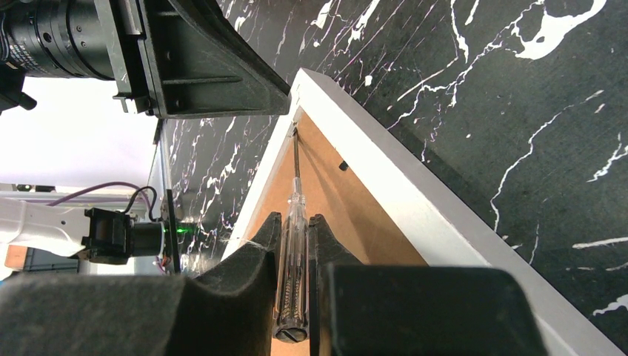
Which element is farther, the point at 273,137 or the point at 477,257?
the point at 273,137

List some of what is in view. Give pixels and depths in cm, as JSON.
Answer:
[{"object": "screwdriver", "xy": [291, 311], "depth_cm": 9.8}]

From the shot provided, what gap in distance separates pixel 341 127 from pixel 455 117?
2.17 inches

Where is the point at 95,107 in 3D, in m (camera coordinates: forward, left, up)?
(0.675, 0.464, 0.157)

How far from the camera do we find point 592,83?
10.3 cm

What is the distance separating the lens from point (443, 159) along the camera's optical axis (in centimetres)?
14.6

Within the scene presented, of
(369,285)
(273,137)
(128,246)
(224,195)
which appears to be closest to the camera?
(369,285)

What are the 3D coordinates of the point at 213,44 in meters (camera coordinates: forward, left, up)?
(0.193, 0.061, 0.083)

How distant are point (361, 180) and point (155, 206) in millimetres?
687

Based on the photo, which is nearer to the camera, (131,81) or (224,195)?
(131,81)

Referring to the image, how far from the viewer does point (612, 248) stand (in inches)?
3.79

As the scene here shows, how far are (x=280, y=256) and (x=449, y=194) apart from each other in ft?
0.249

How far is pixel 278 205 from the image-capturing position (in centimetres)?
22.7

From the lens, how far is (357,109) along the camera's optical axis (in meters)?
0.182

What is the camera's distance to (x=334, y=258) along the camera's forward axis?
0.089m

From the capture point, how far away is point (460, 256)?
10.9 cm

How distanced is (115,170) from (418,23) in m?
0.878

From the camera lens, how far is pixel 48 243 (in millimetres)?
459
